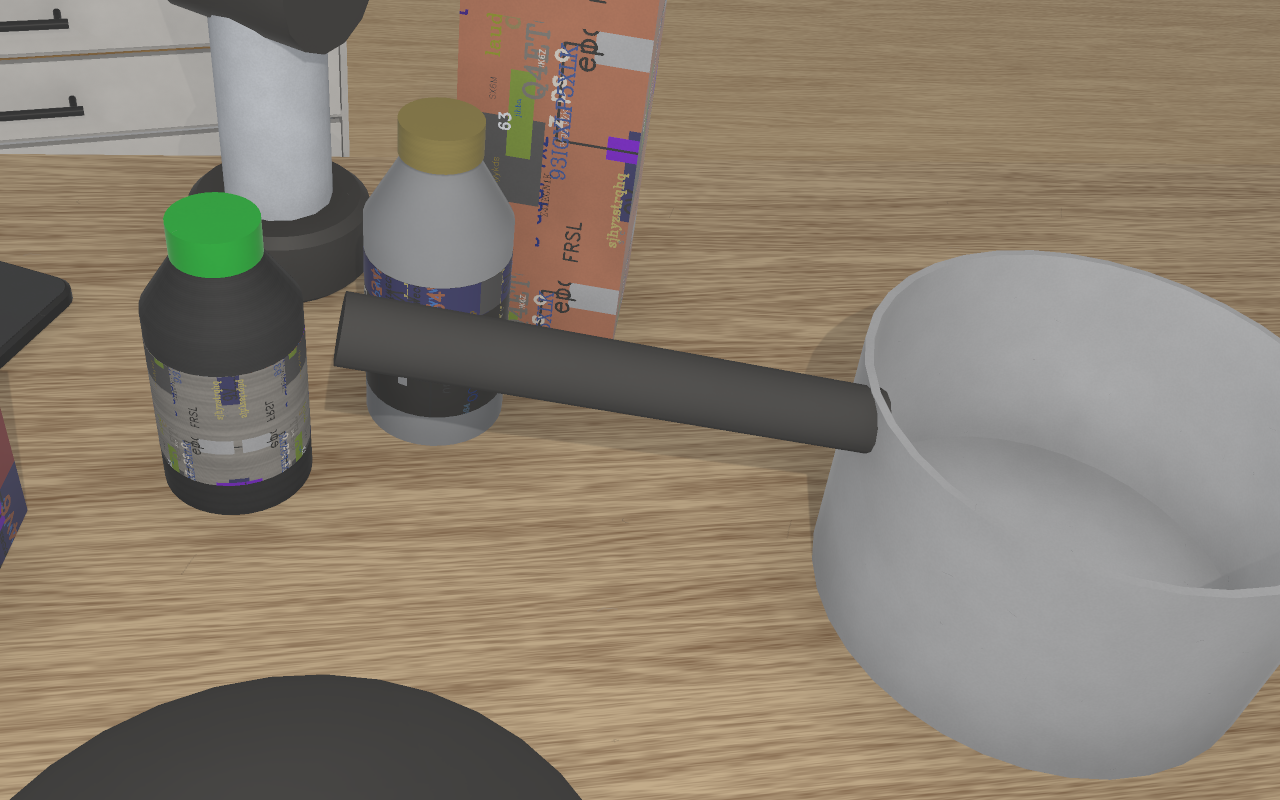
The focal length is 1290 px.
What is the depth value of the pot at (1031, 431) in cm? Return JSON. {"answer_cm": 54.0}
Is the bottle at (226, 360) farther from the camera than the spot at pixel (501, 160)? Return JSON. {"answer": false}
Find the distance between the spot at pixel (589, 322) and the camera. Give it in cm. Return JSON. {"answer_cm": 54.8}
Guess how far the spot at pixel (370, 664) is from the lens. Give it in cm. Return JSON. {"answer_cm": 42.4}
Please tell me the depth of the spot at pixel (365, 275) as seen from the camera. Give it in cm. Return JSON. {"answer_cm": 47.3}
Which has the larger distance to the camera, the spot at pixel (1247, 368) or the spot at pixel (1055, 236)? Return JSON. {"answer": "spot at pixel (1055, 236)"}
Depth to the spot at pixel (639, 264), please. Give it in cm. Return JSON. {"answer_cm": 61.6}
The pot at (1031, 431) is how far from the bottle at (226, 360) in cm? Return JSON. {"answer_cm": 32.3}
